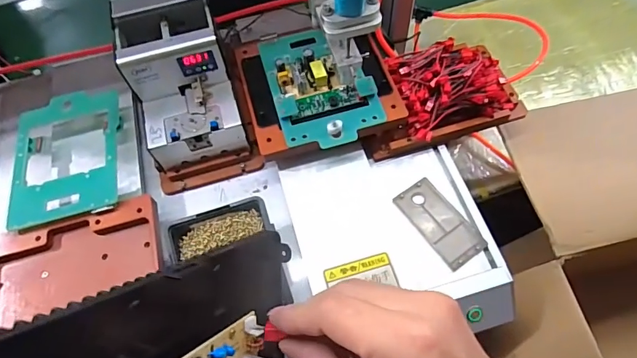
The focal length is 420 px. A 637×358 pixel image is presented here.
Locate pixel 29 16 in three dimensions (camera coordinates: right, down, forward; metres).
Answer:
(-0.669, -0.376, 0.976)

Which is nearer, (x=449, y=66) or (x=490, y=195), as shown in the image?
(x=449, y=66)

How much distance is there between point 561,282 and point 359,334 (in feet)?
1.531

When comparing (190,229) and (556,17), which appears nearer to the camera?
(190,229)

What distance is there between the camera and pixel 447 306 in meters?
0.197

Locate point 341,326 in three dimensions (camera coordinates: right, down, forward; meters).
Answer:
(0.011, 0.069, 0.195)

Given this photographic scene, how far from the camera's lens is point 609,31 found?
2.799 feet

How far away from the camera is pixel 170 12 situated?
55.9cm

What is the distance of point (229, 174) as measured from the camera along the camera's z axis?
591 mm

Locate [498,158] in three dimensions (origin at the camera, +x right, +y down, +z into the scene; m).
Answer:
(0.316, -0.036, 0.740)

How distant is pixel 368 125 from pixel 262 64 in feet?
0.586

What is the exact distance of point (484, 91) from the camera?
0.569 m

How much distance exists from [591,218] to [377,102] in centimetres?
33.0

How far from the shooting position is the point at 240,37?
68.2 cm

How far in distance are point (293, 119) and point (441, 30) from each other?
49.7cm

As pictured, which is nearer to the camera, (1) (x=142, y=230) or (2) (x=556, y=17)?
(1) (x=142, y=230)

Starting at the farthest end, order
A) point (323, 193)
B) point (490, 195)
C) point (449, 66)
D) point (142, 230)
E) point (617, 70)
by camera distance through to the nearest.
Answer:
point (617, 70) → point (490, 195) → point (449, 66) → point (323, 193) → point (142, 230)

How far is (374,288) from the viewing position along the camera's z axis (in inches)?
8.43

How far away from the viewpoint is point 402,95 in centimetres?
57.5

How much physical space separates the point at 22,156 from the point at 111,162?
126mm

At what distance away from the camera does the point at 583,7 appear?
2.845ft

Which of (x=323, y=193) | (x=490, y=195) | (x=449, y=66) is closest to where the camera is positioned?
(x=323, y=193)

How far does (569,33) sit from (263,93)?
661mm
